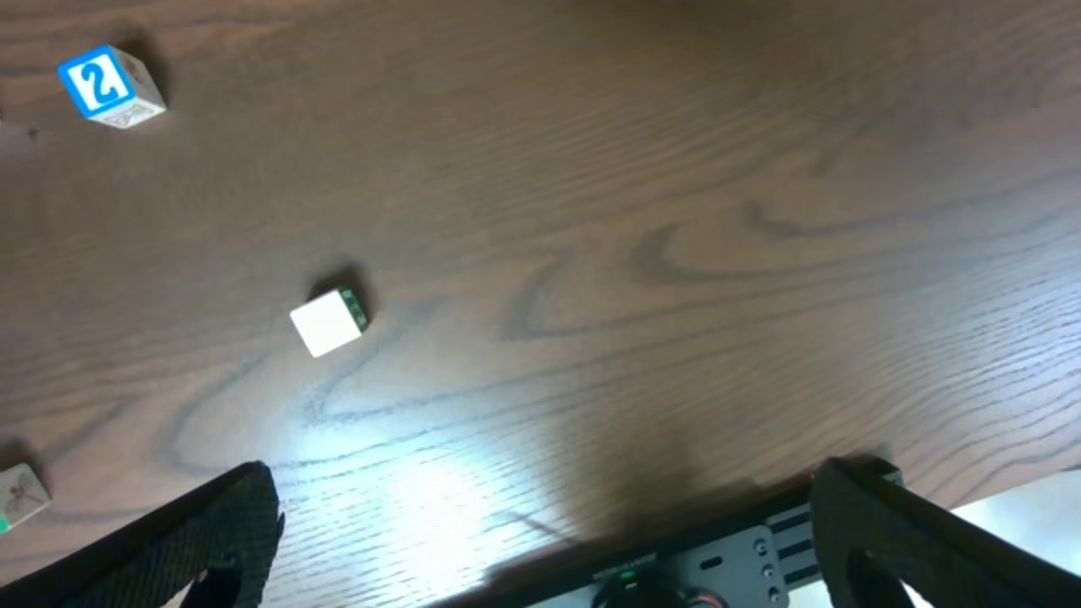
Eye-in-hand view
If a robot misplaced the blue-faced cube near (107, 76) onto the block near (328, 320)'s location, which direction in the image fixes it, left or right? -> left
In a left-to-right mirrored copy of this picture, which half holds the block near (328, 320): right or left? -> right
